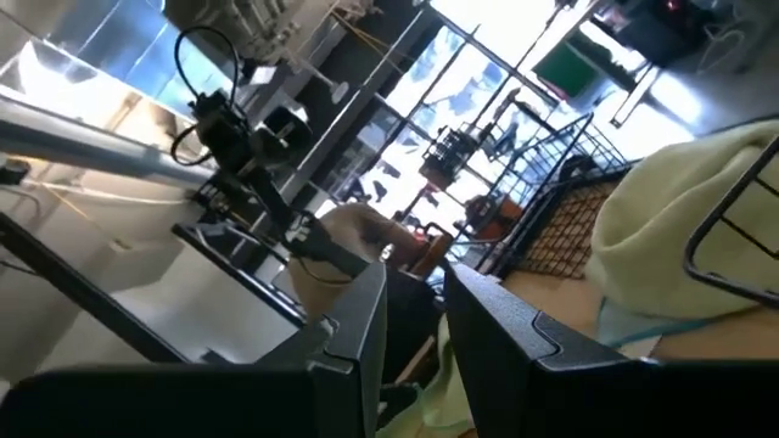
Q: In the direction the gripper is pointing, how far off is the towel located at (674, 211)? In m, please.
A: About 0.180 metres.
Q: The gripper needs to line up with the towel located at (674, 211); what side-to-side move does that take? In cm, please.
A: Right: 20.3 centimetres.
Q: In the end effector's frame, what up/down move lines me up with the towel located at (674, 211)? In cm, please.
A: Down: 4.2 centimetres.
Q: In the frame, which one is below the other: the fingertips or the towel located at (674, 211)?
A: The fingertips.
